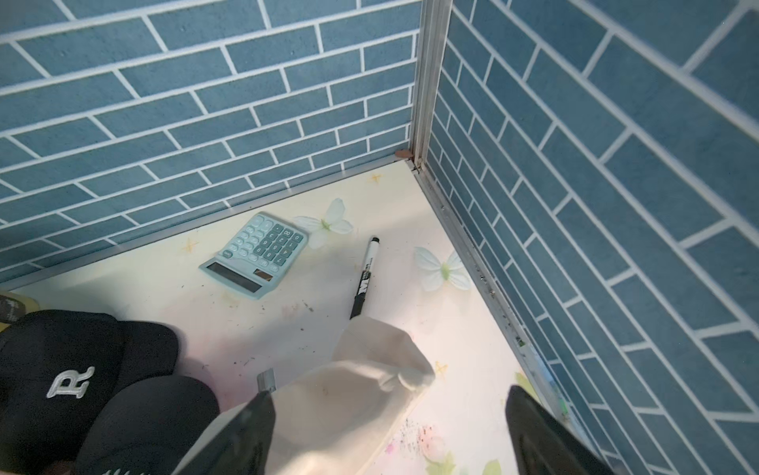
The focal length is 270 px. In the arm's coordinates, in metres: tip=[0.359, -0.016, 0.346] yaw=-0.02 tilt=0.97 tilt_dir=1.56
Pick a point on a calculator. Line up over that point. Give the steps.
Calculator: at (255, 255)
Spot straight below the gripper: (386, 402)
Gap right in the picture ≈ -0.234 m
Gap up in the picture ≈ 0.211 m
Picture right, in the arm's axes = (cos(yaw), sin(yaw)) = (cos(-0.02), sin(-0.02)) = (1.000, -0.020)
Picture up, in the arm's axes = (-sin(yaw), cos(yaw)) = (0.020, 1.000)
Move = gap right × picture right + gap up × picture up = -0.234 × (1.000, -0.020) + 0.211 × (0.020, 1.000) = (-0.230, 0.216) m
Target = tip + move = (0.359, -0.016) + (-0.230, 0.216) = (0.129, 0.200) m
Length of the move = √((-0.230)² + 0.216²) = 0.316 m
Lined up already (within 0.02 m)? 0.316 ≥ 0.02, so no
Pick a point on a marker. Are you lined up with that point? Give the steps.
Marker: at (365, 278)
Spot straight below the gripper: (386, 402)
Gap right in the picture ≈ -0.037 m
Gap up in the picture ≈ 0.180 m
Picture right, in the arm's axes = (cos(yaw), sin(yaw)) = (cos(-0.02), sin(-0.02)) = (1.000, -0.020)
Picture up, in the arm's axes = (-sin(yaw), cos(yaw)) = (0.020, 1.000)
Move = gap right × picture right + gap up × picture up = -0.037 × (1.000, -0.020) + 0.180 × (0.020, 1.000) = (-0.033, 0.181) m
Target = tip + move = (0.359, -0.016) + (-0.033, 0.181) = (0.326, 0.165) m
Length of the move = √((-0.033)² + 0.181²) = 0.184 m
Lined up (within 0.02 m)? 0.184 ≥ 0.02, so no
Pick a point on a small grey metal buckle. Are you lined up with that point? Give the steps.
Small grey metal buckle: at (266, 380)
Spot straight below the gripper: (386, 402)
Gap right in the picture ≈ -0.185 m
Gap up in the picture ≈ 0.025 m
Picture right, in the arm's axes = (cos(yaw), sin(yaw)) = (cos(-0.02), sin(-0.02)) = (1.000, -0.020)
Picture up, in the arm's axes = (-sin(yaw), cos(yaw)) = (0.020, 1.000)
Move = gap right × picture right + gap up × picture up = -0.185 × (1.000, -0.020) + 0.025 × (0.020, 1.000) = (-0.184, 0.029) m
Target = tip + move = (0.359, -0.016) + (-0.184, 0.029) = (0.175, 0.013) m
Length of the move = √((-0.184)² + 0.029²) = 0.186 m
Lined up (within 0.02 m)? 0.186 ≥ 0.02, so no
